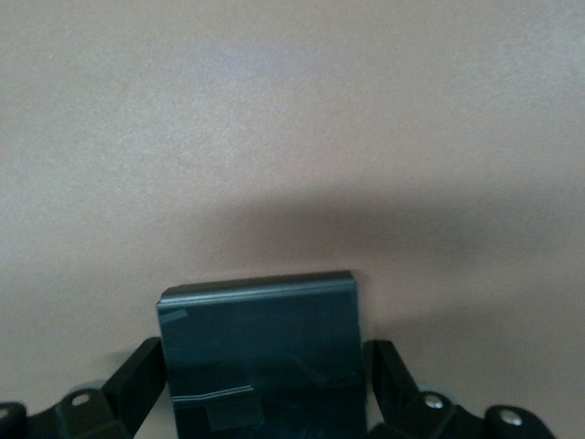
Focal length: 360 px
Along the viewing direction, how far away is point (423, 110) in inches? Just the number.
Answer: 5.2
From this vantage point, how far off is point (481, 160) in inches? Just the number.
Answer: 5.3
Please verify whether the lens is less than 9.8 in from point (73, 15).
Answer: Yes
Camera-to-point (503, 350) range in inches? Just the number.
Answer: 5.6
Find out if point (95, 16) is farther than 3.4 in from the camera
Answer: Yes
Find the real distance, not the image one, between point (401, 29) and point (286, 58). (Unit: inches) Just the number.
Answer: 1.7
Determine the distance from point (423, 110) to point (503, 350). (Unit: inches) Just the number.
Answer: 4.0
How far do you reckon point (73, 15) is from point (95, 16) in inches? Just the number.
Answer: 0.3
